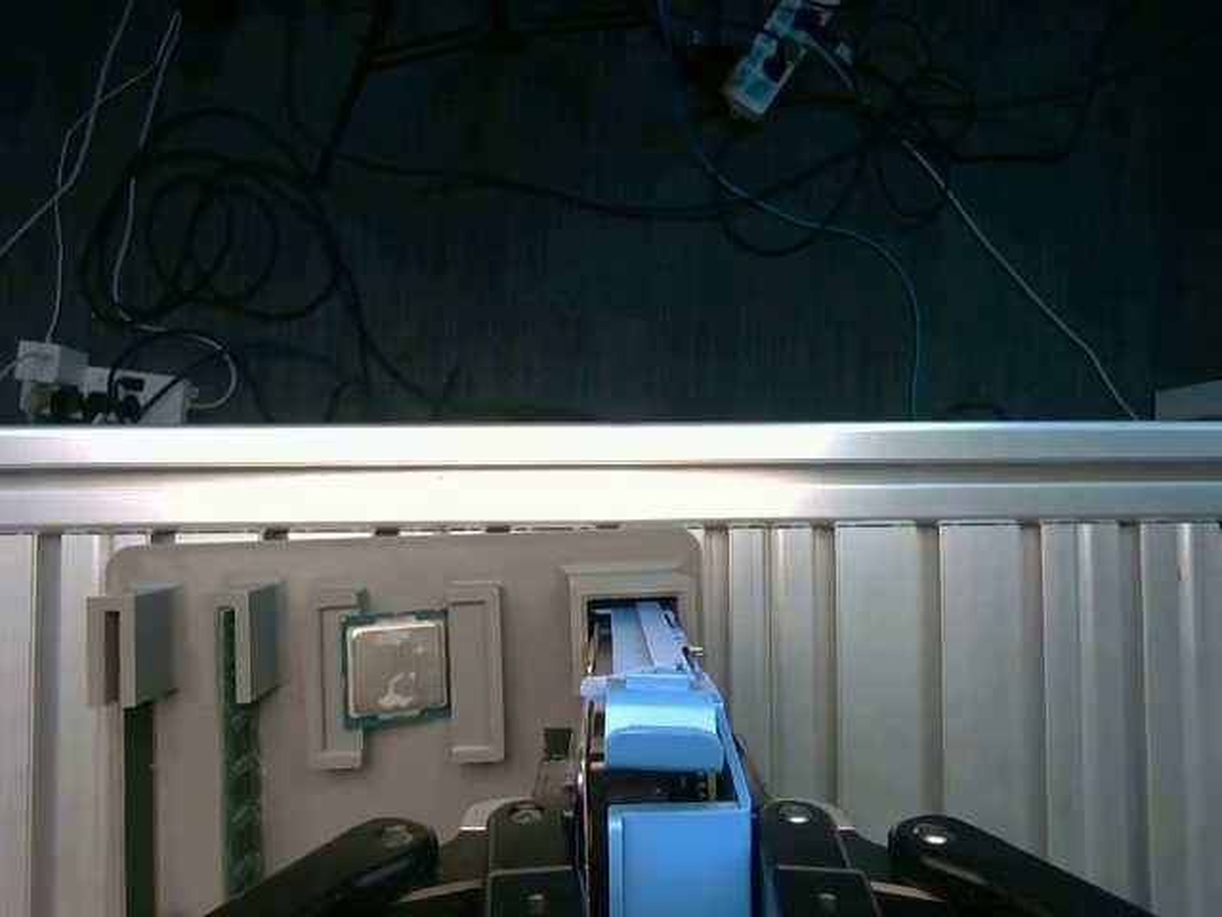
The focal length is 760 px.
Tell me how wide the processor chip is. [millimetres]
~34mm
Estimate depth: the processor chip. [millimetres]
~254mm
Find the depth of the grey holder plate. [millimetres]
~260mm
